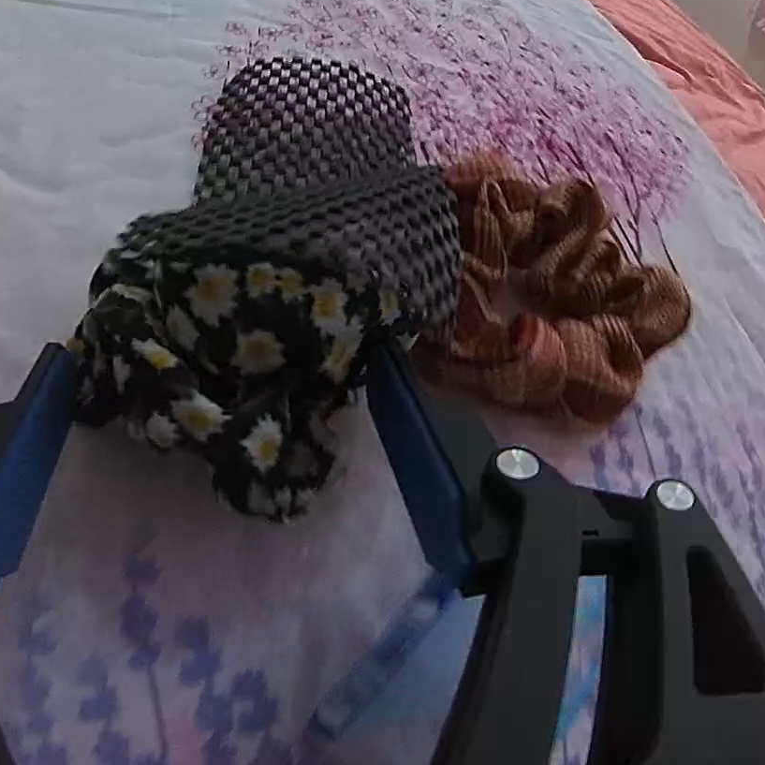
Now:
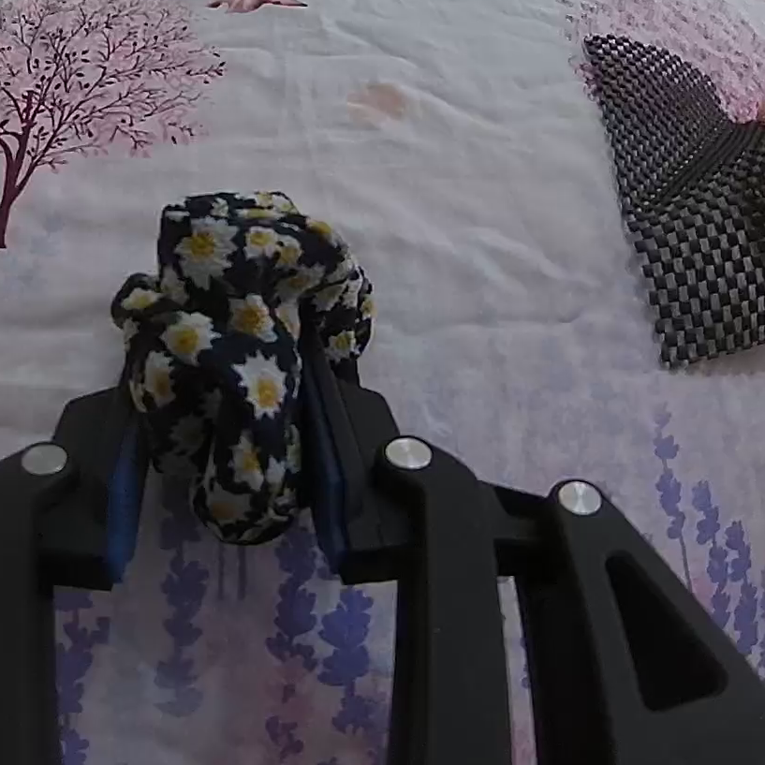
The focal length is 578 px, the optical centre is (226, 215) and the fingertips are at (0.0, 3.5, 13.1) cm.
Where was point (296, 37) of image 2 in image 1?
out of view
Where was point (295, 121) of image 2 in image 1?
out of view
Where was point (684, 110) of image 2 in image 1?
[342, 147]
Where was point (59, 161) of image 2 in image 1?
out of view
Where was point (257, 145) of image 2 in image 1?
out of view
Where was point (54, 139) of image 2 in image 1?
out of view
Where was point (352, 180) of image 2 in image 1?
out of view
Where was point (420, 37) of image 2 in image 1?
[19, 99]
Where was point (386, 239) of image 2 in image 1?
out of view
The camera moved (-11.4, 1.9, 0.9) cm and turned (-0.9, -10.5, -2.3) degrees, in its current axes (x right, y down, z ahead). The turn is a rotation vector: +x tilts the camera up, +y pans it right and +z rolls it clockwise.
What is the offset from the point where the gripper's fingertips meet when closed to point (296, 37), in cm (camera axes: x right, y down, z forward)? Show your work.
Same point in image 1: out of view, so can't triangulate
Depth by eye ≈ 21.0 cm
Right of the camera ≈ 2.7 cm
Down from the camera ≈ -6.7 cm
Offset = (right, down, depth) - fingertips = (2.7, -6.7, 21.0) - (0.0, 3.5, 13.1) = (2.7, -10.2, 7.9) cm
Is that point where the fingertips would close? no
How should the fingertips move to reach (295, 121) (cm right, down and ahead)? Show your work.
Same point in image 1: out of view, so can't triangulate
Depth by eye ≈ 17.9 cm
Right of the camera = (x - centre x) · depth / focal length = (295 - 226) · 17.9 / 578 = 2.1 cm
Down from the camera = (y - centre y) · depth / focal length = (121 - 215) · 17.9 / 578 = -2.9 cm
Offset = (right, down, depth) - fingertips = (2.1, -2.9, 17.9) - (0.0, 3.5, 13.1) = (2.1, -6.4, 4.8) cm
Is that point where the fingertips would close? no
